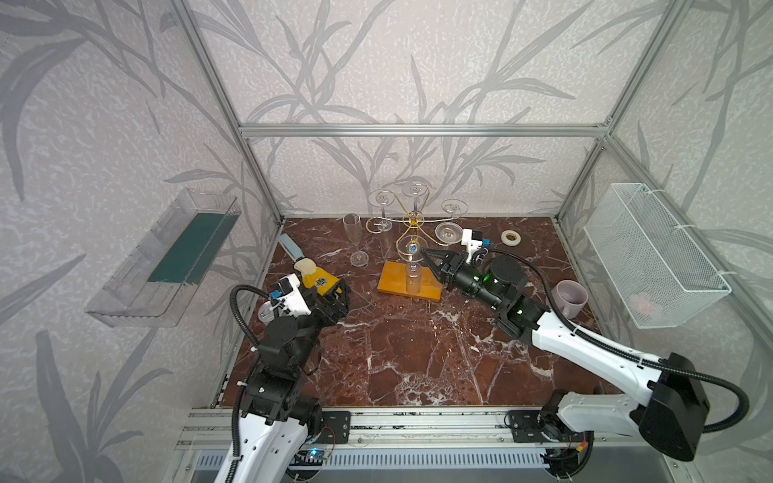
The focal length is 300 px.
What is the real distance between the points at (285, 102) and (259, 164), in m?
0.26
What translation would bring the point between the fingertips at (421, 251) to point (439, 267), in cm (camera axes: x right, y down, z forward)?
3.6, 3.4, -4.8
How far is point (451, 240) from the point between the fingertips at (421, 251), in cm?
8.8
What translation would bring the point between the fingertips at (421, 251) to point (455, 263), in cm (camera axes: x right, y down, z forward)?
6.5, 2.3, -7.5
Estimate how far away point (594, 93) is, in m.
0.90
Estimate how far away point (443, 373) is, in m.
0.84
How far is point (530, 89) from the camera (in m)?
0.89
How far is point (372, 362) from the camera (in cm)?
86.2
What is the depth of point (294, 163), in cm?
108.1
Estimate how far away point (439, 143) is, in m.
1.03
